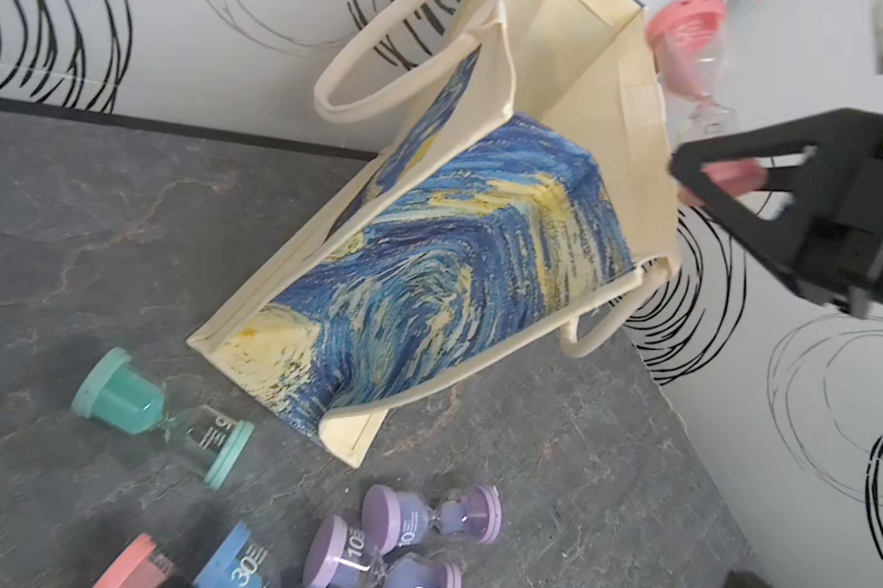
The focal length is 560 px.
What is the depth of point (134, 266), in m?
0.432
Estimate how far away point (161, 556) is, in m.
0.314
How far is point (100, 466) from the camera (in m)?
0.345
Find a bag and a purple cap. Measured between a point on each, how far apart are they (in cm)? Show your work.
Bag: pixel (503, 222), depth ≈ 33.7 cm
Purple cap: pixel (325, 551), depth ≈ 35.6 cm
Difference across the image ≈ 22.4 cm
Depth difference = 35.6 - 33.7 = 1.9 cm
Straight-line distance = √(difference across the image² + depth difference²) = √(22.4² + 1.9²) = 22.5 cm
